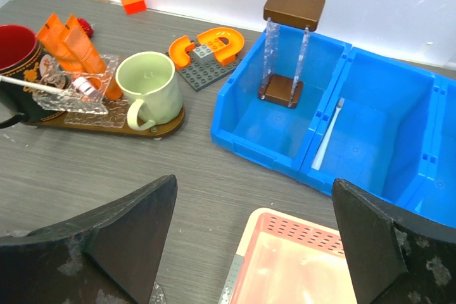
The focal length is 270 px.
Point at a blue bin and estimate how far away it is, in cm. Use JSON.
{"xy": [377, 156], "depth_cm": 48.8}
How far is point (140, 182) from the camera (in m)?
0.445
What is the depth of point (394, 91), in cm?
49.1
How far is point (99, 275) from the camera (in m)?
0.080
